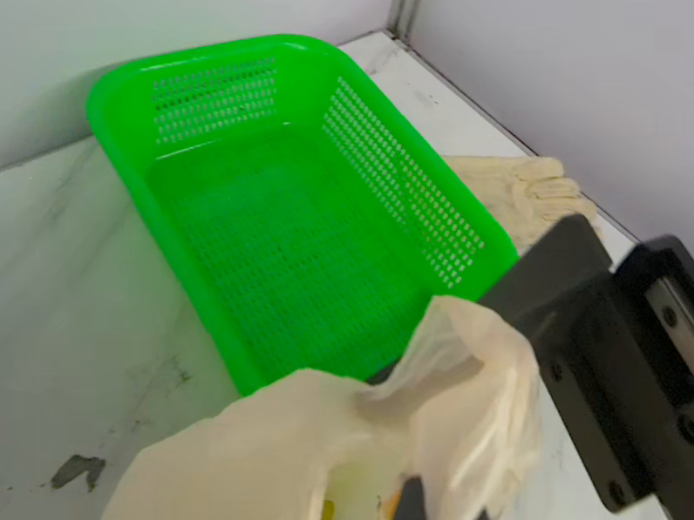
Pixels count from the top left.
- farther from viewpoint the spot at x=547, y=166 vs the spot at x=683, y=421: The spot at x=547, y=166.
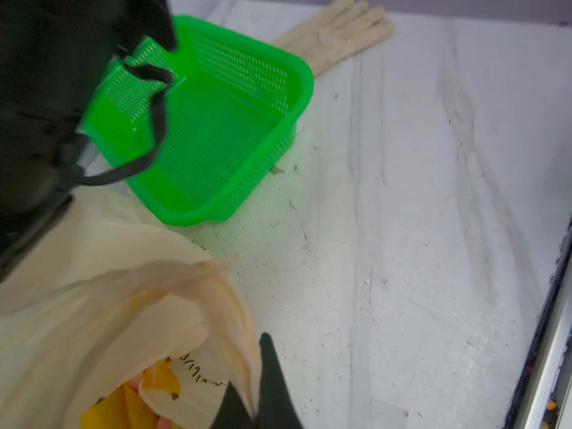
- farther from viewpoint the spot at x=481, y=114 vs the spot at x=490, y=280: The spot at x=481, y=114.
